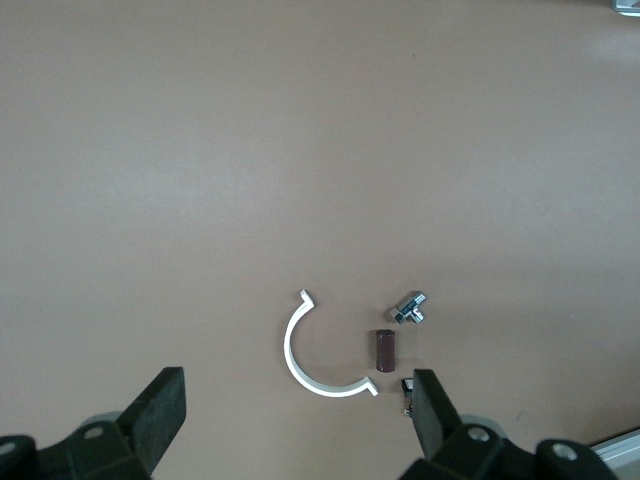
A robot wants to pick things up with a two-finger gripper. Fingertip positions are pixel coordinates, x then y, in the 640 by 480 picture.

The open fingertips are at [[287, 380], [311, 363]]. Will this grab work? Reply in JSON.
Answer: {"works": true}

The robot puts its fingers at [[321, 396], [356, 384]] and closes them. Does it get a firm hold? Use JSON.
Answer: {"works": false, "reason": "finger_hits_object"}

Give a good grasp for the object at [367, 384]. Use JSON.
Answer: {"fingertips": [[291, 378], [308, 366]]}

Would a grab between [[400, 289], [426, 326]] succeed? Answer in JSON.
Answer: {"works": true}

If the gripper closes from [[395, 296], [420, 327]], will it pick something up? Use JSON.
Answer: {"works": true}

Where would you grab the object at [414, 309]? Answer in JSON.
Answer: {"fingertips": [[400, 295], [421, 324]]}

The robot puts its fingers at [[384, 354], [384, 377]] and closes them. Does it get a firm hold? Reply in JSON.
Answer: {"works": false, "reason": "finger_hits_object"}

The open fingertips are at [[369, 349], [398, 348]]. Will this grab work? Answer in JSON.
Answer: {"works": true}

